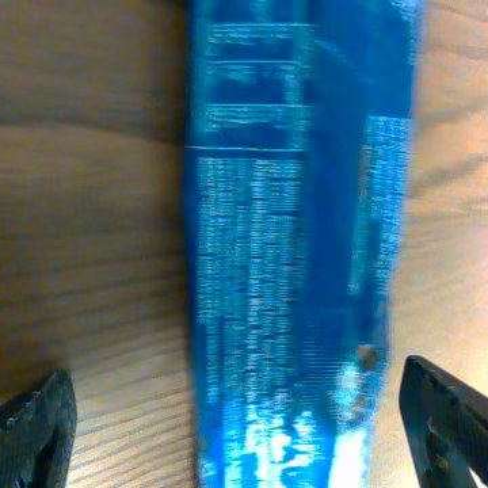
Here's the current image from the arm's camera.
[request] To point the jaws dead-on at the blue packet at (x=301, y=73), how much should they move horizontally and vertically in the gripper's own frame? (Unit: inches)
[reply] 0.6 inches to the right, then 2.6 inches up
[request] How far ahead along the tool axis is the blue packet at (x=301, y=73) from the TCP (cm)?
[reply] ~2.2 centimetres
